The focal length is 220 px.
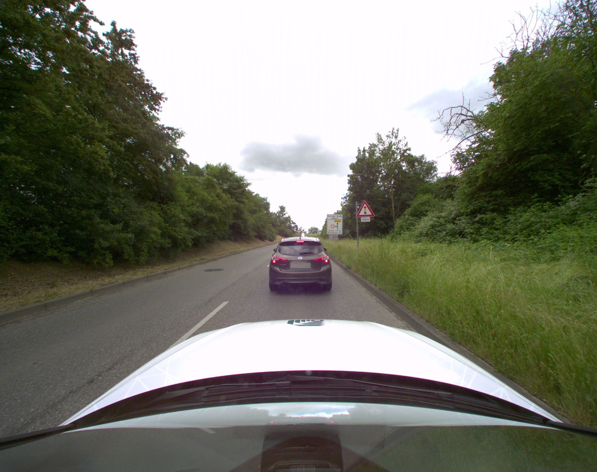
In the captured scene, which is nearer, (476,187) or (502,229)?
(502,229)

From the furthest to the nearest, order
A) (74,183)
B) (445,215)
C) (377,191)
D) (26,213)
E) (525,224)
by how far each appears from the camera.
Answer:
(377,191) > (445,215) > (525,224) > (74,183) > (26,213)

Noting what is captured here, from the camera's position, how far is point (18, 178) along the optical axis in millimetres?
5737

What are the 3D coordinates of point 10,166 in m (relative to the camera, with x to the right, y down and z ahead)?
(-6.53, -1.49, 4.99)

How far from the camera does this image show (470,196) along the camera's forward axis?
13.2 metres

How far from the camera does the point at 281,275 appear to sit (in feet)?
19.2

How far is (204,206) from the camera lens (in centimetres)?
1471

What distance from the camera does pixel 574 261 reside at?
4.45m

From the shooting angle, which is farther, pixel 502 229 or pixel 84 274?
pixel 502 229

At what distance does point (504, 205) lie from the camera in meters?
11.9

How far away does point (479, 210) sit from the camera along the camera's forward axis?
12.9 meters

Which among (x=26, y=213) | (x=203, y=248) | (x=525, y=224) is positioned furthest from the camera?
(x=203, y=248)

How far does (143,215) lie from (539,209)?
60.1 ft

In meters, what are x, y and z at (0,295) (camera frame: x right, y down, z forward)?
(-6.96, 1.38, 5.15)

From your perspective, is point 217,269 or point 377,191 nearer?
point 217,269

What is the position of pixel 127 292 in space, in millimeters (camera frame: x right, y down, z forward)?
(-4857, 1576, 6193)

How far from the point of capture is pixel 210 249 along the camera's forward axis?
18123 mm

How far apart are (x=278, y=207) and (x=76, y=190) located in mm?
71232

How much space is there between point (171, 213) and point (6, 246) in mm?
5533

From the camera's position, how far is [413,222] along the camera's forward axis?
21117 mm

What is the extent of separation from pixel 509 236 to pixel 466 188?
5.03 metres

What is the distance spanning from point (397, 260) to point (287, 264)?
2726 millimetres

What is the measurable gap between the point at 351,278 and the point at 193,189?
1278 cm
